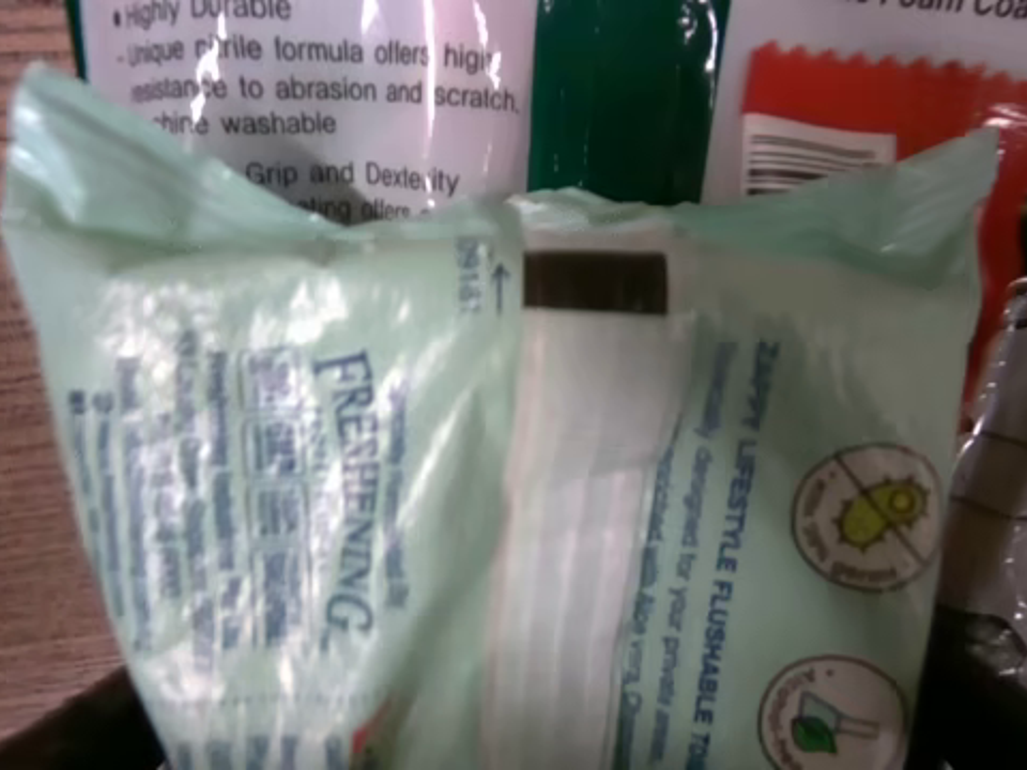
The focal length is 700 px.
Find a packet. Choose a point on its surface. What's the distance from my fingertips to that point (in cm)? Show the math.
Where the fingertips would meet: at (548, 632), depth ≈ 9.5 cm
Packet: at (499, 533), depth ≈ 5.8 cm
Ahead = object depth - fingertip depth = 5.8 - 9.5 = -3.7 cm
Right of the fingertips ≈ -0.4 cm
Down from the fingertips ≈ -2.2 cm
Straight-line distance = √(ahead² + right² + down²) = √((-3.7)² + (-0.4)² + (-2.2)²) = 4.3 cm
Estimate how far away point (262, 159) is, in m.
0.071
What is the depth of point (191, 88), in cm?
7.0
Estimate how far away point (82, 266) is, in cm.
5.2
